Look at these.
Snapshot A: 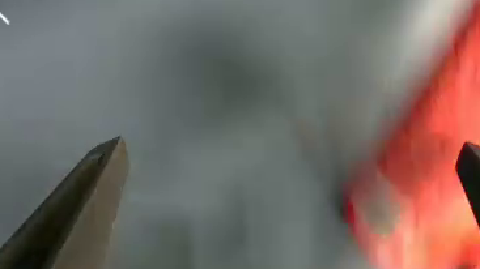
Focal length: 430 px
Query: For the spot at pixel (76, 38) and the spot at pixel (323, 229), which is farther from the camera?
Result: the spot at pixel (76, 38)
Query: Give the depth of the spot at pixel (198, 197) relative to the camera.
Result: 22.9cm
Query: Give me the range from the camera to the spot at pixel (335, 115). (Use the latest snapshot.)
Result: 27.0cm
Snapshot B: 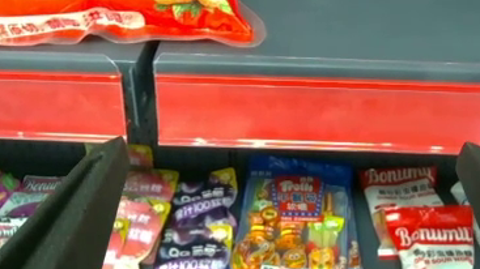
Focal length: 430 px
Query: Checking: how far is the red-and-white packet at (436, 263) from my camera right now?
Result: 44.7cm
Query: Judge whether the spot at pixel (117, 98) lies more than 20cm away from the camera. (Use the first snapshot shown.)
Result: yes
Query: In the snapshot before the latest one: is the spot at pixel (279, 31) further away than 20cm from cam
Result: yes
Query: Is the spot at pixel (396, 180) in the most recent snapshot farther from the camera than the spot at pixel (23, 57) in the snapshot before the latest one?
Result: yes
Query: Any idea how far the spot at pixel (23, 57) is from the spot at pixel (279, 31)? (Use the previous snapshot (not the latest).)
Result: 16.8cm
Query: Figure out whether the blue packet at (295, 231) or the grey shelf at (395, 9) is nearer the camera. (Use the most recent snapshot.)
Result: the grey shelf
